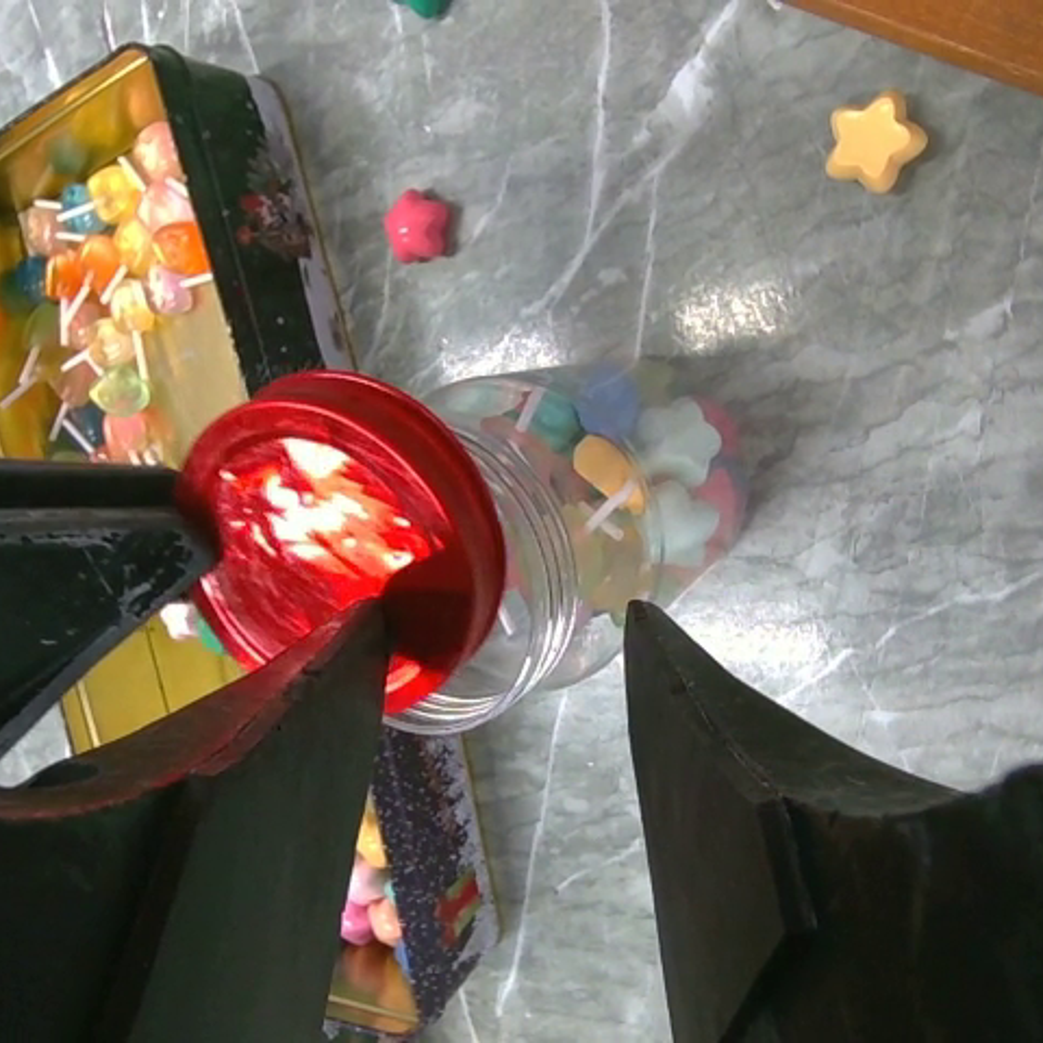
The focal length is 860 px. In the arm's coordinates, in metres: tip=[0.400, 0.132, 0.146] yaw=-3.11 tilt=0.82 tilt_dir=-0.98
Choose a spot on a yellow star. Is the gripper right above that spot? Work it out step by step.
Yellow star: pixel (874, 135)
Spot straight below the gripper: (500, 622)
Offset right in the image: about 0.036 m
Offset up in the image: about 0.097 m
Image right, in the arm's axes = (cos(yaw), sin(yaw)) = (cos(-3.11), sin(-3.11)) = (-1.000, -0.032)
Image up, in the arm's axes = (-sin(yaw), cos(yaw)) = (0.032, -1.000)
Move = offset right * image right + offset up * image up = 0.036 * (-1.000, -0.032) + 0.097 * (0.032, -1.000) = (-0.033, -0.098) m
Target = tip + move = (0.400, 0.132) + (-0.033, -0.098) = (0.367, 0.034) m
Length of the move = sqrt((-0.033)^2 + (-0.098)^2) = 0.103 m
Lined up (within 0.02 m)? 0.103 >= 0.02, so no
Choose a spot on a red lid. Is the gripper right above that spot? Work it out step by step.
Red lid: pixel (337, 498)
Spot straight below the gripper: (500, 622)
Offset right in the image: about -0.026 m
Offset up in the image: about 0.022 m
Image right, in the arm's axes = (cos(yaw), sin(yaw)) = (cos(-3.11), sin(-3.11)) = (-1.000, -0.032)
Image up, in the arm's axes = (-sin(yaw), cos(yaw)) = (0.032, -1.000)
Move = offset right * image right + offset up * image up = -0.026 * (-1.000, -0.032) + 0.022 * (0.032, -1.000) = (0.027, -0.021) m
Target = tip + move = (0.400, 0.132) + (0.027, -0.021) = (0.427, 0.111) m
Length of the move = sqrt(0.027^2 + (-0.021)^2) = 0.034 m
Lined up (within 0.02 m)? 0.034 >= 0.02, so no
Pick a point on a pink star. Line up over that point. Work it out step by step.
Pink star: pixel (416, 222)
Spot straight below the gripper: (500, 622)
Offset right in the image: about -0.105 m
Offset up in the image: about 0.085 m
Image right, in the arm's axes = (cos(yaw), sin(yaw)) = (cos(-3.11), sin(-3.11)) = (-1.000, -0.032)
Image up, in the arm's axes = (-sin(yaw), cos(yaw)) = (0.032, -1.000)
Move = offset right * image right + offset up * image up = -0.105 * (-1.000, -0.032) + 0.085 * (0.032, -1.000) = (0.108, -0.082) m
Target = tip + move = (0.400, 0.132) + (0.108, -0.082) = (0.508, 0.050) m
Length of the move = sqrt(0.108^2 + (-0.082)^2) = 0.136 m
Already lined up (within 0.02 m)? 0.136 >= 0.02, so no
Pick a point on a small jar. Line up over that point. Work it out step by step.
Small jar: pixel (609, 472)
Spot straight below the gripper: (500, 622)
Offset right in the image: about -0.011 m (as if seen from straight overhead; perspective puts the point's pixel right of the landing spot)
Offset up in the image: about 0.016 m
Image right, in the arm's axes = (cos(yaw), sin(yaw)) = (cos(-3.11), sin(-3.11)) = (-1.000, -0.032)
Image up, in the arm's axes = (-sin(yaw), cos(yaw)) = (0.032, -1.000)
Move = offset right * image right + offset up * image up = -0.011 * (-1.000, -0.032) + 0.016 * (0.032, -1.000) = (0.012, -0.016) m
Target = tip + move = (0.400, 0.132) + (0.012, -0.016) = (0.412, 0.116) m
Length of the move = sqrt(0.012^2 + (-0.016)^2) = 0.02000 m
Already lined up (within 0.02 m)? 0.02000 >= 0.02, so no
